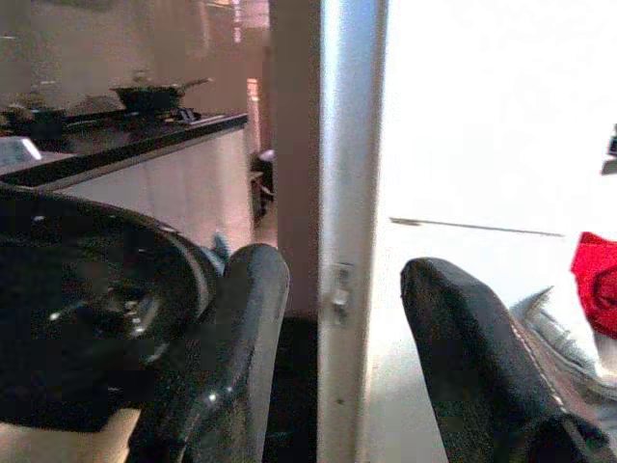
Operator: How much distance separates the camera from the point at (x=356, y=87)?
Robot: Approximately 27.5 centimeters.
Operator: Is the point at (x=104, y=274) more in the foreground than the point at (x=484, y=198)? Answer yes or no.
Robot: Yes.
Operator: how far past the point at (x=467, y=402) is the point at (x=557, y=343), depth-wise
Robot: The point at (x=557, y=343) sits 21.8 centimeters further back.
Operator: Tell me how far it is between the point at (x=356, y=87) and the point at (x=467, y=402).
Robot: Looks like 24.7 centimeters.
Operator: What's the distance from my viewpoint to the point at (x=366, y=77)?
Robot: 27.2 centimeters from the camera.
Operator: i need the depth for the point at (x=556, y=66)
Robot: Close to 24.6 centimeters.
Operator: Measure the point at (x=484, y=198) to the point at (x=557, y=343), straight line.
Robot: Estimated: 11.9 centimeters.
